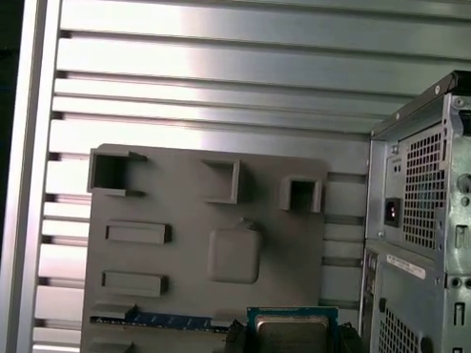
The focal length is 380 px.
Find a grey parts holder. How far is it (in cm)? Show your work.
Pixel: (169, 251)
Endpoints: (88, 255), (321, 270)
Size in the image = sqrt((321 - 88)^2 + (270 - 255)^2) = 233 px
Real size: about 21.8 cm
Depth = focal length * real size / size in the image = 380 * 21.8 / 233 = 35.6 cm
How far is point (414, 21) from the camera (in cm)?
36.4
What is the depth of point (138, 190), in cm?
35.2
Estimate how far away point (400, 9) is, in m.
0.364
